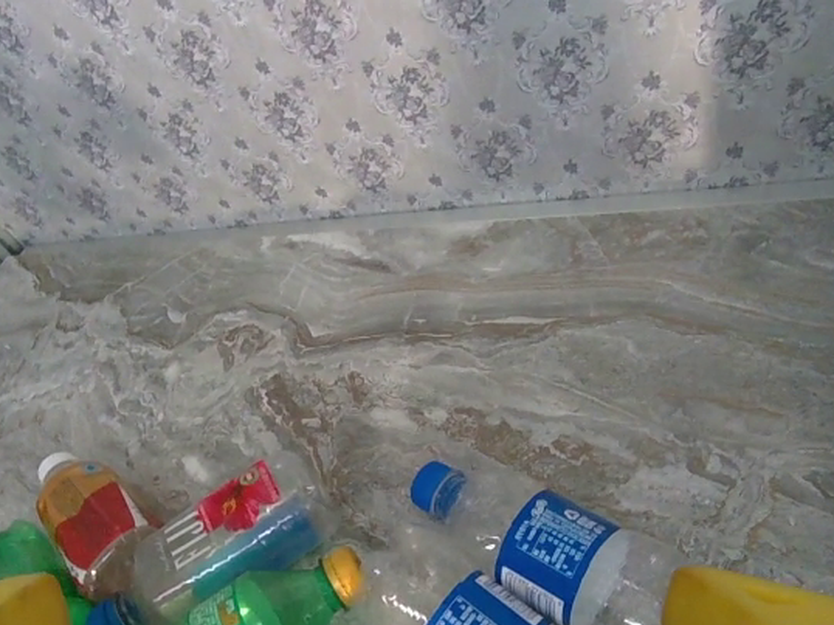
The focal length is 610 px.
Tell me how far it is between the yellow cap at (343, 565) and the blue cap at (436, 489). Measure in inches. 2.6
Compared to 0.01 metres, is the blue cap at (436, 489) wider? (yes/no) Yes.
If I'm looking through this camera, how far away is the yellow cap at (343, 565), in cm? 32.5
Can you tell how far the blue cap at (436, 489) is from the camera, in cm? 34.1
